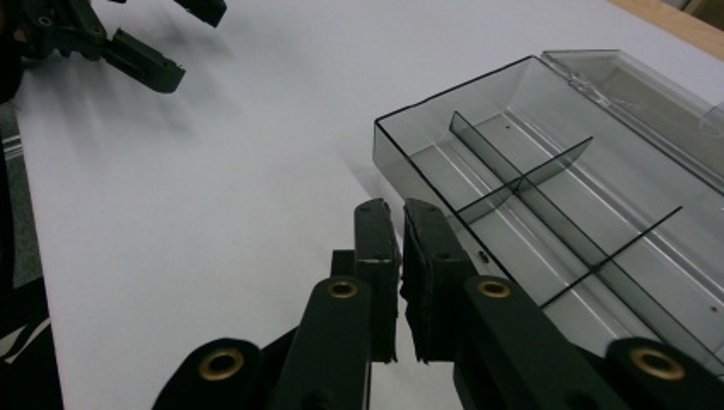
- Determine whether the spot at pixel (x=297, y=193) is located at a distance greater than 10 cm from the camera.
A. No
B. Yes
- B. Yes
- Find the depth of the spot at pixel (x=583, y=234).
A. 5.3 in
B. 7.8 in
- B. 7.8 in
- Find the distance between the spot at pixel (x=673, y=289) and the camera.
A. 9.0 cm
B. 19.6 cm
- B. 19.6 cm
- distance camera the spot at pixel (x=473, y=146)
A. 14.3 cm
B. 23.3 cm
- B. 23.3 cm
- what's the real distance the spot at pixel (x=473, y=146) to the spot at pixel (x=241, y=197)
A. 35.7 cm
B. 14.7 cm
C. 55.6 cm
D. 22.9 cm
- B. 14.7 cm
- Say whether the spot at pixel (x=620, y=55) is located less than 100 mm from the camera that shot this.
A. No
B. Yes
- A. No
